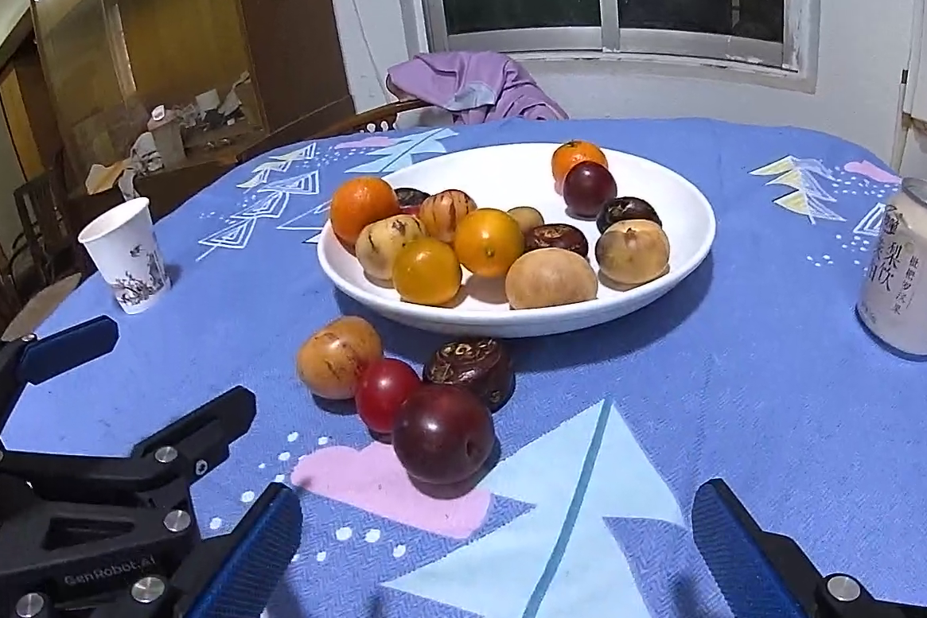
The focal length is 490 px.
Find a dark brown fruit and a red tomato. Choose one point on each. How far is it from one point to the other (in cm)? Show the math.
Dark brown fruit: at (476, 363), depth ≈ 21.5 cm
Red tomato: at (387, 382), depth ≈ 20.6 cm
Difference in the image plane ≈ 3.9 cm
Depth difference = 21.5 - 20.6 = 0.9 cm
Straight-line distance = √(difference in the image plane² + depth difference²) = √(3.9² + 0.9²) = 4.0 cm
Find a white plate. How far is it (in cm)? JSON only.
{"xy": [511, 173], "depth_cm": 39.9}
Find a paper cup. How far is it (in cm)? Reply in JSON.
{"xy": [122, 245], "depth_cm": 30.3}
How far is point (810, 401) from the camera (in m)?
0.204
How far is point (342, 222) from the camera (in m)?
0.303
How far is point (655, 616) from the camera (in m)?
0.143
